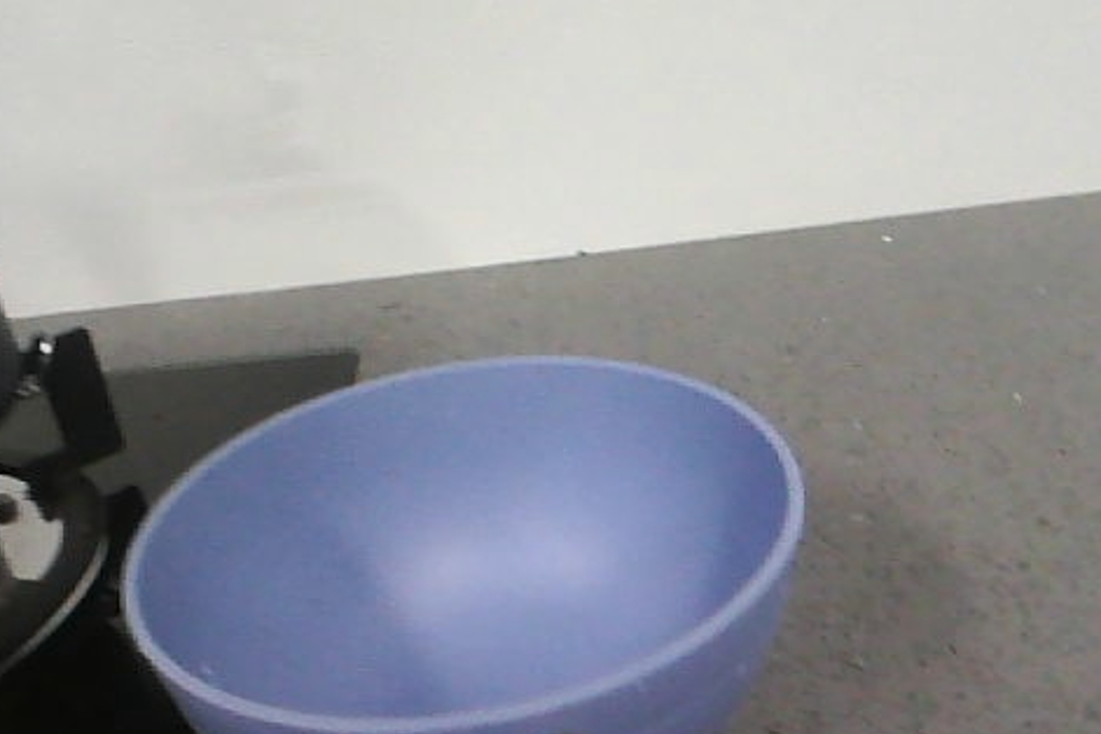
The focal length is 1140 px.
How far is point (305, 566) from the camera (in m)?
0.300
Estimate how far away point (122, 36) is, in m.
0.537
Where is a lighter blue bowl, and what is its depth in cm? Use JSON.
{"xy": [440, 564], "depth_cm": 32.6}
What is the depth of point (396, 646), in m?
0.316
